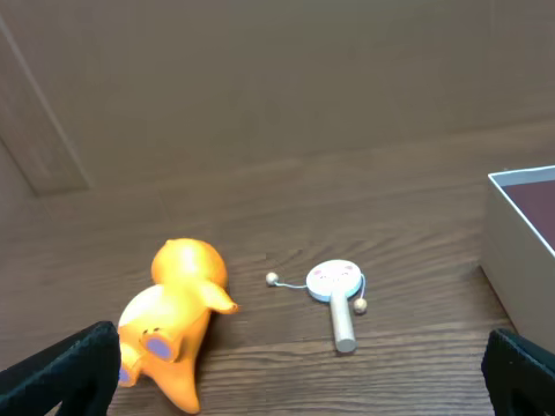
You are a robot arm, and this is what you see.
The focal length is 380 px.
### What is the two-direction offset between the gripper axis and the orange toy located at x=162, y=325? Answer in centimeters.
9.2 centimeters left, then 10.2 centimeters down

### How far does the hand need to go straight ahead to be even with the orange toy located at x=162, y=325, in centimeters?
11.3 centimeters

